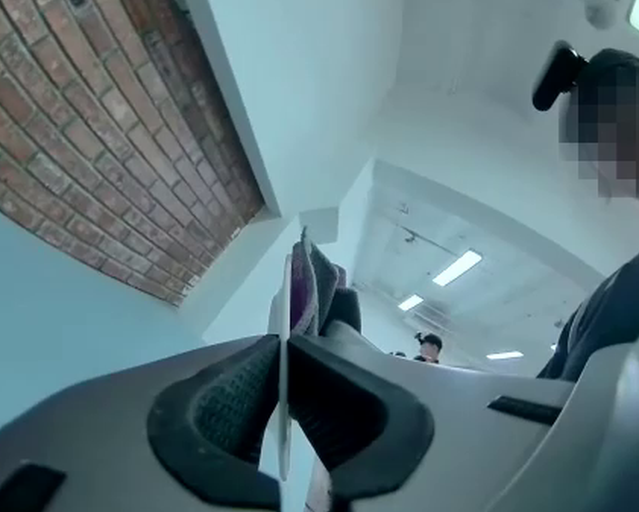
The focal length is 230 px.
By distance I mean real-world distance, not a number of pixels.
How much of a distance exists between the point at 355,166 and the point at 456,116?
1.115 meters

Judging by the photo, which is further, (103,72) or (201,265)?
(201,265)

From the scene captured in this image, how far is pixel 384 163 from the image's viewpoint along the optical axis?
1.427 metres

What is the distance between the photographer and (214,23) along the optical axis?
0.341 meters

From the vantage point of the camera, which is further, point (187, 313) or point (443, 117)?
point (443, 117)

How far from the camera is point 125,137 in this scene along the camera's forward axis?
41.5 cm

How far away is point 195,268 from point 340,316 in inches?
37.16

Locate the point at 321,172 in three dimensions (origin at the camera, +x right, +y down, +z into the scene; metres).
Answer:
(0.017, -0.472, 1.245)

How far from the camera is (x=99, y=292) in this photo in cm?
44.9

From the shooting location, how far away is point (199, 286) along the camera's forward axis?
1.005 m

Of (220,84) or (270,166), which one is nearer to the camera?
(220,84)

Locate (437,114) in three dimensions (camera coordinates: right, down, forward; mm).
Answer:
(987, -1076, 1554)

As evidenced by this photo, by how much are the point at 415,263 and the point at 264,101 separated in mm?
3952

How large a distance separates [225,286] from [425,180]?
4.346ft

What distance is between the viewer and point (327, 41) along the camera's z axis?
70.7cm

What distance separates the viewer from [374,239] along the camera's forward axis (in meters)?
4.084

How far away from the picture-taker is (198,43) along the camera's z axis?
16.61 inches
